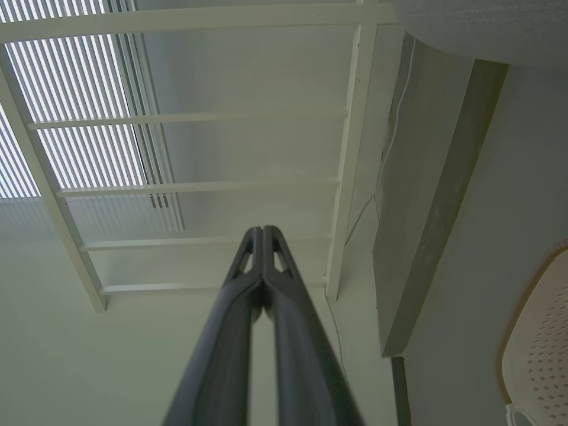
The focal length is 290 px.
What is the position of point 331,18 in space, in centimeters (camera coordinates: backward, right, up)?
(-61.9, 10.1, 41.6)

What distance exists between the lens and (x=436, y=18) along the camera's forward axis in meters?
0.27

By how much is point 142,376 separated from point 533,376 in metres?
1.03

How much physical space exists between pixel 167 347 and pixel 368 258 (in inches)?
31.15

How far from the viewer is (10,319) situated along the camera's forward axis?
952 mm

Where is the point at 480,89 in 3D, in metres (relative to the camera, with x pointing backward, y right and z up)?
(-0.588, 0.379, 0.241)

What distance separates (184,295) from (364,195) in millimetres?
745

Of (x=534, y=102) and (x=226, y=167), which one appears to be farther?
(x=226, y=167)

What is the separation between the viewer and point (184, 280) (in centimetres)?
103.7

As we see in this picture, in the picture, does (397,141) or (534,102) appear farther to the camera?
(397,141)

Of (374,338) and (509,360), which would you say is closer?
(509,360)

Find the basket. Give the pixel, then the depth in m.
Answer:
(538, 331), 0.427 m

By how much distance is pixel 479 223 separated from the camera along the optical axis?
0.68 m

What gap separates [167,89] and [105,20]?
201 mm

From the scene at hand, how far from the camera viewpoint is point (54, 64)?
25.07 inches

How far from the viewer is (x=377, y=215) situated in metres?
1.11

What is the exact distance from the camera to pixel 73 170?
78.9 centimetres

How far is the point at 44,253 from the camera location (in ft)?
3.39
